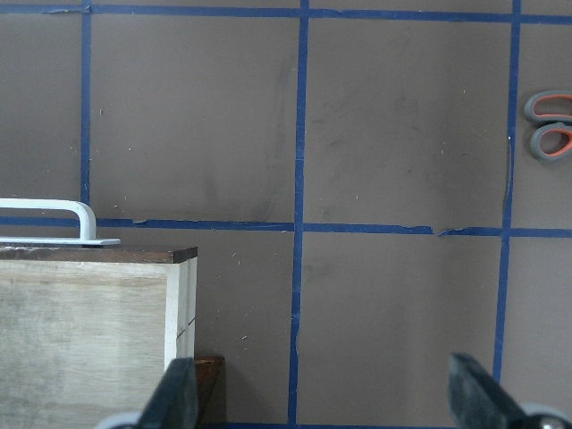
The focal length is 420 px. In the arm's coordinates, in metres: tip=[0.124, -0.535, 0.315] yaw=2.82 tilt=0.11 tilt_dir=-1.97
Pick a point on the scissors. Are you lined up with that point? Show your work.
Scissors: pixel (559, 121)
Going straight down, the gripper lands at: (299, 266)
Gap right in the image ≈ 0.293 m
Gap up in the image ≈ 0.156 m
Image right, in the arm's axes = (cos(yaw), sin(yaw)) = (cos(2.82), sin(2.82)) = (-0.949, 0.316)
Image up, in the arm's axes = (-sin(yaw), cos(yaw)) = (-0.316, -0.949)
Move = gap right × image right + gap up × image up = 0.293 × (-0.949, 0.316) + 0.156 × (-0.316, -0.949) = (-0.327, -0.055) m
Target = tip + move = (0.124, -0.535) + (-0.327, -0.055) = (-0.203, -0.590) m
Length of the move = √((-0.327)² + (-0.055)²) = 0.332 m
Lined up (within 0.02 m)? 0.332 ≥ 0.02, so no
